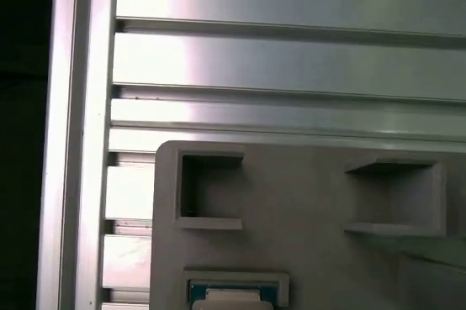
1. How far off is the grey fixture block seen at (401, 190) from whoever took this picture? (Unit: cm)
Roughly 17.8 centimeters.
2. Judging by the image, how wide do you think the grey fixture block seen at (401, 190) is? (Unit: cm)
About 4.6 centimeters.
